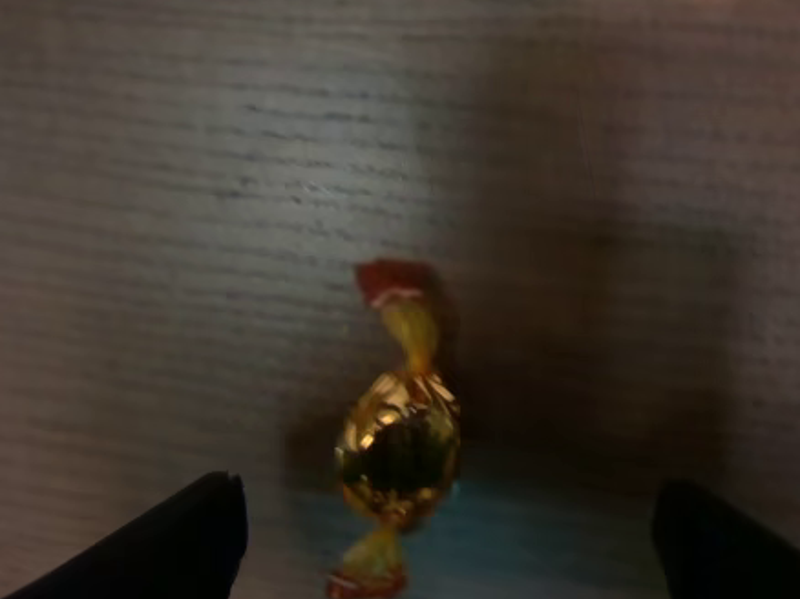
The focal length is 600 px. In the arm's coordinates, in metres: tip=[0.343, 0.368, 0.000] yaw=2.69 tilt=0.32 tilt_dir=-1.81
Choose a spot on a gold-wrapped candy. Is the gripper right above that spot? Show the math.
Gold-wrapped candy: at (400, 446)
Spot straight below the gripper: (459, 479)
Offset right in the image ≈ -0.009 m
Offset up in the image ≈ 0.007 m
Image right, in the arm's axes = (cos(yaw), sin(yaw)) = (cos(2.69), sin(2.69)) = (-0.900, 0.436)
Image up, in the arm's axes = (-sin(yaw), cos(yaw)) = (-0.436, -0.900)
Move = offset right * image right + offset up * image up = -0.009 * (-0.900, 0.436) + 0.007 * (-0.436, -0.900) = (0.005, -0.010) m
New position = tip + move = (0.343, 0.368) + (0.005, -0.010) = (0.348, 0.358) m
Distance to move = sqrt(0.005^2 + (-0.010)^2) = 0.011 m
Lined up (within 0.02 m)? 0.011 < 0.02, so yes
